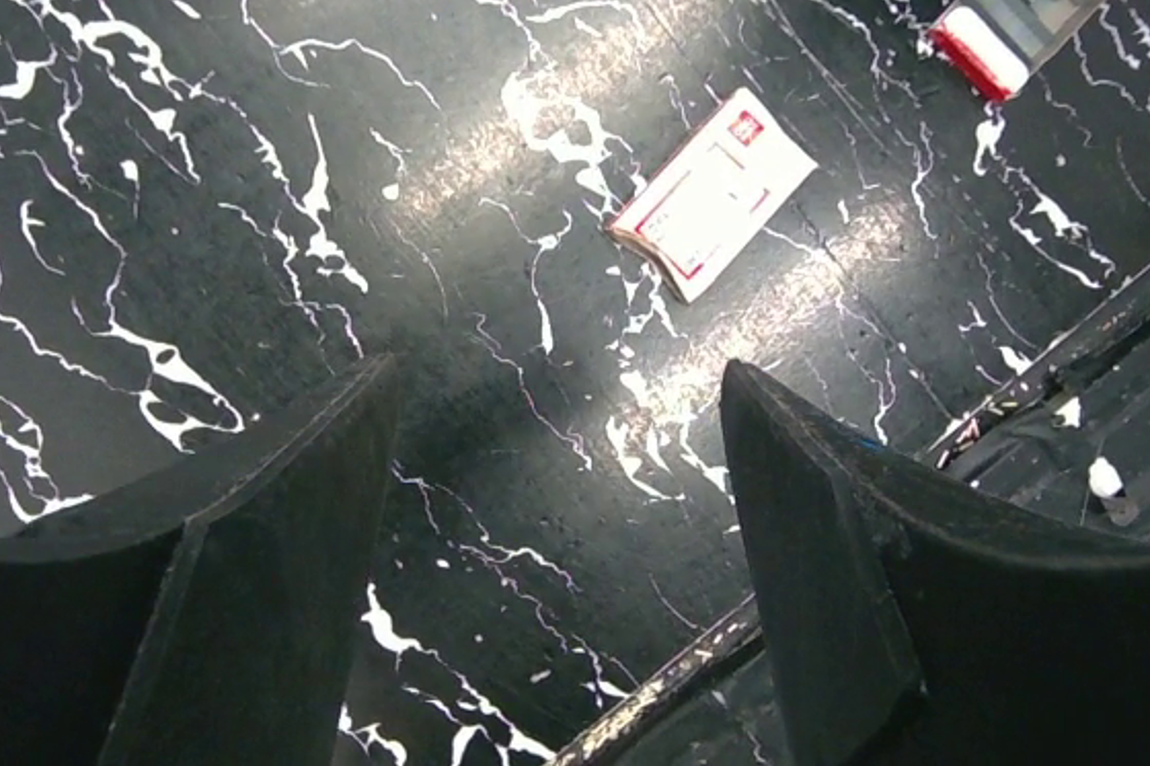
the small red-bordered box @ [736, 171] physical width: 0.04 m
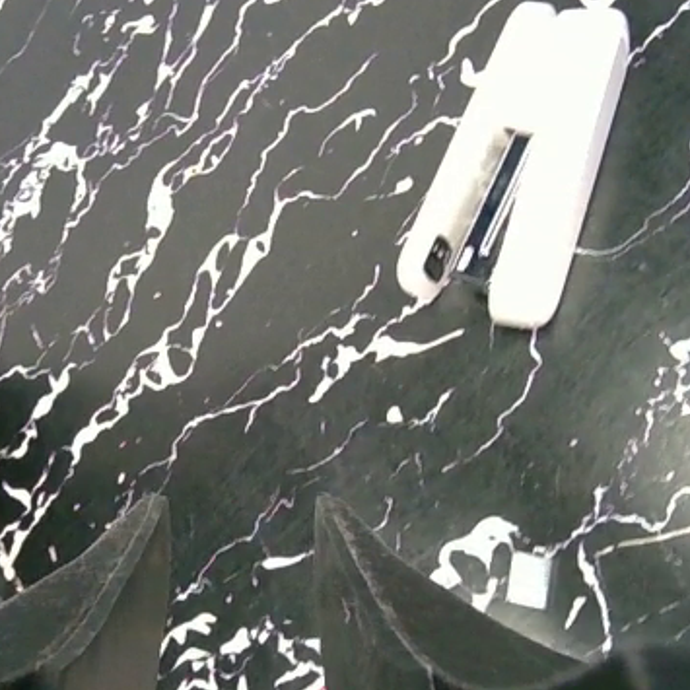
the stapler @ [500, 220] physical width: 0.05 m
